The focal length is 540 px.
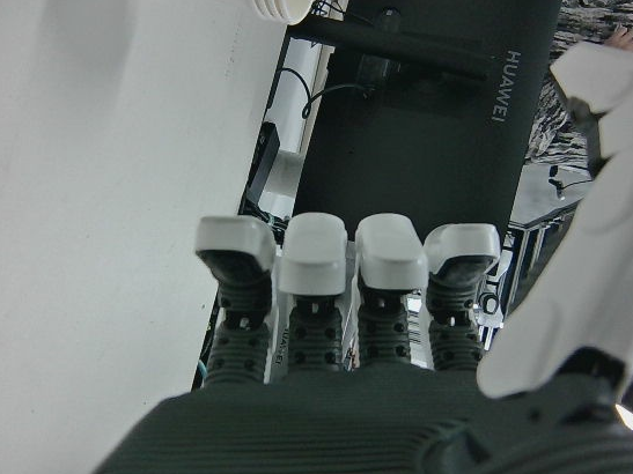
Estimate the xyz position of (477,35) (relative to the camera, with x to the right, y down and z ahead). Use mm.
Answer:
(230, -289, 761)

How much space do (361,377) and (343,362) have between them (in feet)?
0.245

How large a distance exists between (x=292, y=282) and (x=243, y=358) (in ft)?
0.091

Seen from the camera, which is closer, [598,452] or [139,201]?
[598,452]

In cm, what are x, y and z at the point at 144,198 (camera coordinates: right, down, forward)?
(-13.8, -3.1, 43.4)

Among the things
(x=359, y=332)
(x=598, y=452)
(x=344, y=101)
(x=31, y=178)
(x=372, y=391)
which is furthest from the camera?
(x=344, y=101)

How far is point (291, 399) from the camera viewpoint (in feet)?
0.318

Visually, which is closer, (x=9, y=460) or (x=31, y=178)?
(x=31, y=178)

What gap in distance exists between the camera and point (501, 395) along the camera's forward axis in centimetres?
8.5

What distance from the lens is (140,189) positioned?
425 millimetres

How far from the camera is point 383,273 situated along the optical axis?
16.5cm

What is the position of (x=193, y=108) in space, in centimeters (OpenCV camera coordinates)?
(-10.8, -11.4, 47.6)

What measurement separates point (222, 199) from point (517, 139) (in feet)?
1.383

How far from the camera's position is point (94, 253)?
0.387 metres

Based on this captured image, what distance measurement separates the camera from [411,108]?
77.9cm

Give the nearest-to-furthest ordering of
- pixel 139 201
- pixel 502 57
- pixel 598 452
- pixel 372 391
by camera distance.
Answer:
pixel 598 452 → pixel 372 391 → pixel 139 201 → pixel 502 57

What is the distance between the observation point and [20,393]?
0.348 metres

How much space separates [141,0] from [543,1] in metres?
0.603

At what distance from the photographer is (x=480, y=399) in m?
0.089

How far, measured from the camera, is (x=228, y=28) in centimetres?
50.3

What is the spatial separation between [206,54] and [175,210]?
0.142 metres

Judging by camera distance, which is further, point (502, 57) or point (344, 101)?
point (344, 101)

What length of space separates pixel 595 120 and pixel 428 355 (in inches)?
4.20
